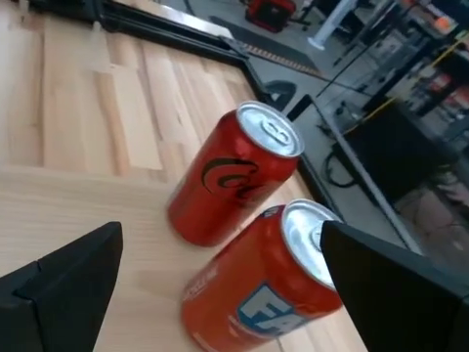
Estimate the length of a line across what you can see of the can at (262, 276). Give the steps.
Actual span ≈ 6.3 cm
Edge pixels: (242, 231), (288, 332)
Span in pixels = √((288 − 242)² + (332 − 231)²) = 111 px
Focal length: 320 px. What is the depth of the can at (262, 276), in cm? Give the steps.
Distance = focal length × actual span ÷ span in pixels = 320 × 6.3 ÷ 111 = 18.2 cm
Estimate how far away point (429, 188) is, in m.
2.53
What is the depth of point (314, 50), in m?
4.34
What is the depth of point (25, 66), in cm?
40.2
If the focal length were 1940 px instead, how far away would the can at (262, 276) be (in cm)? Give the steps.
Distance = focal length × actual span ÷ span in pixels = 1940 × 6.3 ÷ 111 = 110.1 cm
